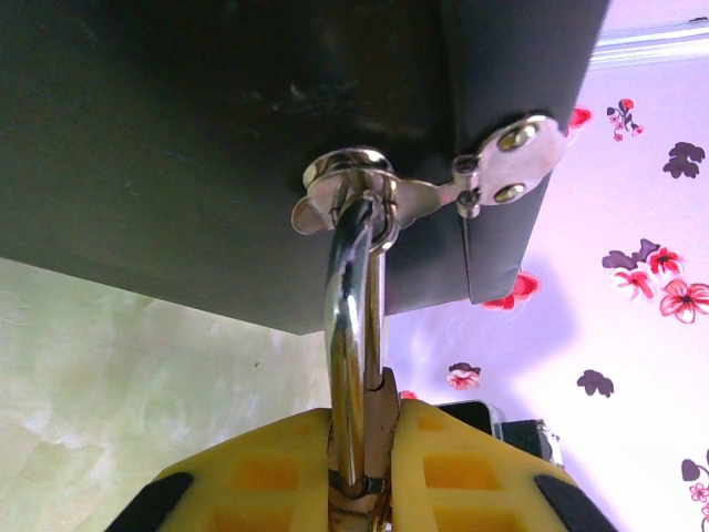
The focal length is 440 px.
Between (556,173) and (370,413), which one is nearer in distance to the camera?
(370,413)

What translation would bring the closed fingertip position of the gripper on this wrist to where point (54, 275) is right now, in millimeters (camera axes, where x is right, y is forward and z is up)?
(-87, 28, 27)

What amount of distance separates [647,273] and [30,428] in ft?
2.18

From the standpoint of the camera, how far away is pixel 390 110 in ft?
0.18

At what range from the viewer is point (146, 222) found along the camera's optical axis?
7.6 centimetres

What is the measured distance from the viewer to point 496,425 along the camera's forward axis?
0.677 ft

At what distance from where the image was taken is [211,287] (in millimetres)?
111

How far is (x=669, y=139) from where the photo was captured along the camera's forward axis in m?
0.61

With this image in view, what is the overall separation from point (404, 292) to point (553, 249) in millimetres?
558

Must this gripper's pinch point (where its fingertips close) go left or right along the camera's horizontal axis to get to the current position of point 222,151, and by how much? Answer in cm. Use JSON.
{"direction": "left", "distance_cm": 1.9}

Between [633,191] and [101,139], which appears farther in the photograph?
[633,191]

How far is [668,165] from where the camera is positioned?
0.60 meters

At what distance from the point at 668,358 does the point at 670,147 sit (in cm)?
29.6

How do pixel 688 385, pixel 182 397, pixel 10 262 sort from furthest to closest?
pixel 688 385 → pixel 182 397 → pixel 10 262

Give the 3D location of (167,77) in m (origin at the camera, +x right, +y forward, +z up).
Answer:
(-0.021, 0.048, 0.021)

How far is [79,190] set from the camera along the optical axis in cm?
6.7

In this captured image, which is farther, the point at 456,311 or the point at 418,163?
the point at 456,311

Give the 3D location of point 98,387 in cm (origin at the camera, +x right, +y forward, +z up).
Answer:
(-8.2, 13.7, -3.9)

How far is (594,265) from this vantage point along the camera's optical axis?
596mm

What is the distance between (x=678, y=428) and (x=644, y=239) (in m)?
0.24

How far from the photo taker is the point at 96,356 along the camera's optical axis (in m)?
0.14

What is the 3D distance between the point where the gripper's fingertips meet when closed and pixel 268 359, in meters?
0.16

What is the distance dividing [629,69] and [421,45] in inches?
30.76

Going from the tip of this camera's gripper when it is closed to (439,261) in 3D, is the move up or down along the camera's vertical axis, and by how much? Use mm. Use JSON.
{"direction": "up", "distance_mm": 31}

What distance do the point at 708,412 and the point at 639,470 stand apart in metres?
0.11

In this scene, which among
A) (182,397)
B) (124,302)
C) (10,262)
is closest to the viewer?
(10,262)

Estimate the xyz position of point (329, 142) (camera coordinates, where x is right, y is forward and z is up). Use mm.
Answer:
(-3, 59, 17)
